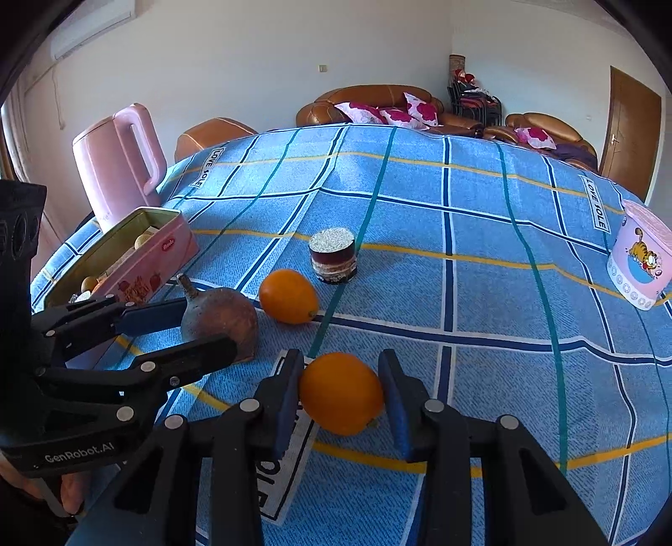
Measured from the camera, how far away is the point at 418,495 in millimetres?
87

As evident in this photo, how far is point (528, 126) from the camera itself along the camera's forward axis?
2114mm

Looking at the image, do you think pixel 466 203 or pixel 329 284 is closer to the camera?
pixel 329 284

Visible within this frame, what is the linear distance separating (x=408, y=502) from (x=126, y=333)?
0.586 ft

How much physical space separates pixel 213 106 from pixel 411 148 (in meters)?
2.256

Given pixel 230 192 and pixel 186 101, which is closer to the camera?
pixel 230 192

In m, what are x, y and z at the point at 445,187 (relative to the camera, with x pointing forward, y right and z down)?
(0.265, 0.124, -0.119)

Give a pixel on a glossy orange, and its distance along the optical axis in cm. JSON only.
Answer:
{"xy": [341, 393], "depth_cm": 9.7}

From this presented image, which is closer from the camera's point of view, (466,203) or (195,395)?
(195,395)

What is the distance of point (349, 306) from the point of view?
172 mm

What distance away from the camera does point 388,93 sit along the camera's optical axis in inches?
87.52

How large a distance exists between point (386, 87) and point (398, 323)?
3.129 metres

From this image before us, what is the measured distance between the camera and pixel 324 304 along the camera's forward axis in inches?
6.92

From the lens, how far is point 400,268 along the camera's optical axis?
19.3 centimetres

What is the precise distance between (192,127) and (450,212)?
57.18 inches

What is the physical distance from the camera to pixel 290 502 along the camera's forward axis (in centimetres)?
8.9

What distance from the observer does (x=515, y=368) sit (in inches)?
4.74

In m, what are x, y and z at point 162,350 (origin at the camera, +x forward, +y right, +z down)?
(0.092, -0.077, 0.027)
